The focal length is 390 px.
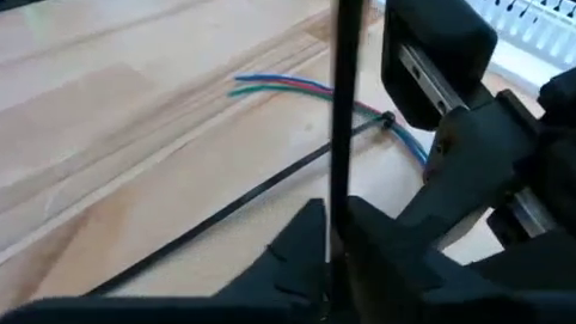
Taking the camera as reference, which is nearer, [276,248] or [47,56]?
[276,248]

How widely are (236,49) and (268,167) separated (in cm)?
12.6

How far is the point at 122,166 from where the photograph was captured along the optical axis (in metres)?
0.217

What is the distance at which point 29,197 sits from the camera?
0.648 feet

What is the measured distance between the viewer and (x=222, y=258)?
0.188 meters

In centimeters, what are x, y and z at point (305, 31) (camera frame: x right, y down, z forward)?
(1.6, -11.6, 34.4)

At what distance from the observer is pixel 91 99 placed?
250mm

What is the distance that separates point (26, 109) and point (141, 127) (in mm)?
68

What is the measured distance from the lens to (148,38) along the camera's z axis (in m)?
0.305

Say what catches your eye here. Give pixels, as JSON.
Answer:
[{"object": "thin black ziptie strip", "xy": [341, 95]}]

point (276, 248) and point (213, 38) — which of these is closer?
point (276, 248)

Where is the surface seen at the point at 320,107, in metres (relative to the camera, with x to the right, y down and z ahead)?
(0.024, -0.039, 0.275)

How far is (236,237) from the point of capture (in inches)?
7.74

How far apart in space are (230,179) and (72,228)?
7.9 centimetres

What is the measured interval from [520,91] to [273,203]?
0.817 ft

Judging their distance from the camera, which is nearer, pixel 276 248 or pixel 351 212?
pixel 276 248

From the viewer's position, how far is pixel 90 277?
0.572ft

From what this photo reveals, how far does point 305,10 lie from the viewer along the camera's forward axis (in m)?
0.373
